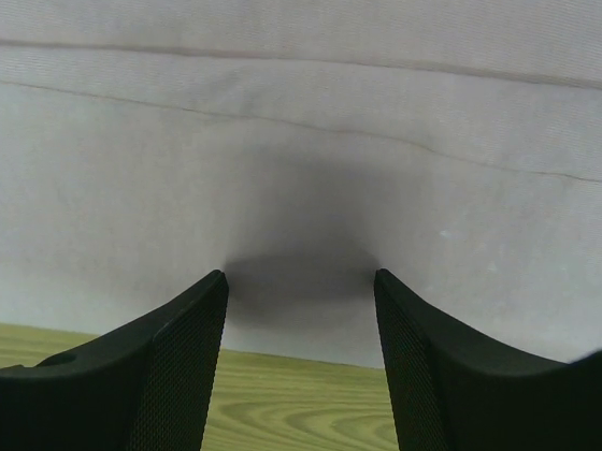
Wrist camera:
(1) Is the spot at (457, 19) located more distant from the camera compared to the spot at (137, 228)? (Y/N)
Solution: N
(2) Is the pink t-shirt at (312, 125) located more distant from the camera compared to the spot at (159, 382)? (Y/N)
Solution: Y
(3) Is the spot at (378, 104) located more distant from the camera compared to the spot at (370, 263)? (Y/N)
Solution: N
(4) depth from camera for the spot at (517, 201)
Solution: 14.1 centimeters
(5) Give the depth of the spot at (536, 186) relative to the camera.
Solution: 13.8 centimeters
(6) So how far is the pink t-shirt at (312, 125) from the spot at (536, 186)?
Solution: 7.7 centimeters
